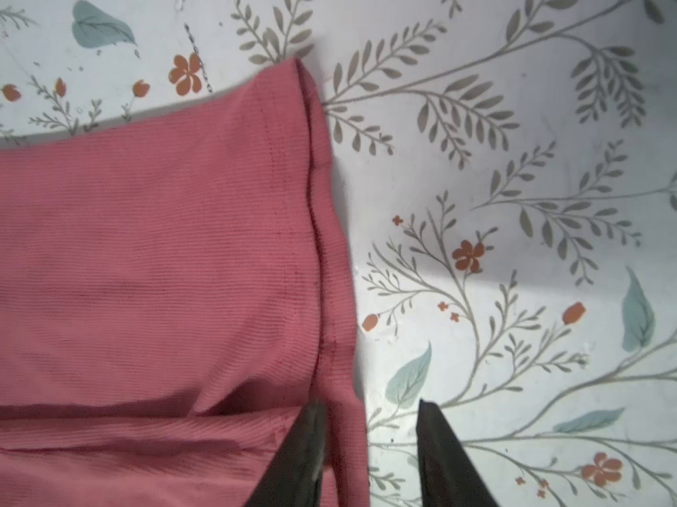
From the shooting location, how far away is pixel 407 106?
0.123 m

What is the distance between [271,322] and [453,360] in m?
0.084

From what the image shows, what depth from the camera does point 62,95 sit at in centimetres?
15.9

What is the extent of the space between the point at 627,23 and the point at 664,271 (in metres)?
0.088

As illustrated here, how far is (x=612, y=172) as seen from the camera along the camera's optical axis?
0.109 metres

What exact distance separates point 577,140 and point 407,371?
0.113 meters

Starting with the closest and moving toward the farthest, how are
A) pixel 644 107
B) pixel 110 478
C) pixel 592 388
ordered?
pixel 644 107
pixel 592 388
pixel 110 478

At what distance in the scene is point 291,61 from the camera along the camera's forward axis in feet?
0.418

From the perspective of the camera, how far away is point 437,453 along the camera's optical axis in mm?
71

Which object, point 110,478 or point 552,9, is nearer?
point 552,9

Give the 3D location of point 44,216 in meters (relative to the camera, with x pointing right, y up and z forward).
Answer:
(-0.144, 0.017, 0.173)

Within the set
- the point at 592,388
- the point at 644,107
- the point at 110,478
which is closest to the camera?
the point at 644,107

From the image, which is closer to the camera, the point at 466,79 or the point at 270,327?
the point at 466,79

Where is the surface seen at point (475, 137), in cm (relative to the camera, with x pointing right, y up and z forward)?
(5.5, 4.3, 11.9)

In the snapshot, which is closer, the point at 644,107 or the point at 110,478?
the point at 644,107

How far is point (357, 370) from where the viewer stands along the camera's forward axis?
14.9cm

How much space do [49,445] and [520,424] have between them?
229mm

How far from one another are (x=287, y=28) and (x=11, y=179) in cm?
15.6

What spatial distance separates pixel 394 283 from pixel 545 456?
99mm

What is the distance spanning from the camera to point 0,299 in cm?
18.8

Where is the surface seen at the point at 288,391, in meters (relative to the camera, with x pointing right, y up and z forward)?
(-0.022, -0.060, 0.154)

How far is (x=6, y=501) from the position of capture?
0.643 feet

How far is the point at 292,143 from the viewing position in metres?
0.134
